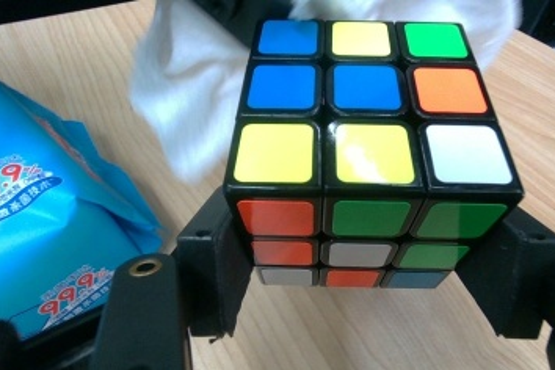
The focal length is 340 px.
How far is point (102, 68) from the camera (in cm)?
28.4
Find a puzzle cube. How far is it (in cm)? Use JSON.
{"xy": [370, 134], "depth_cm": 6.1}
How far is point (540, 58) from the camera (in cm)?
33.7
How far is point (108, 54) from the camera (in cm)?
29.7
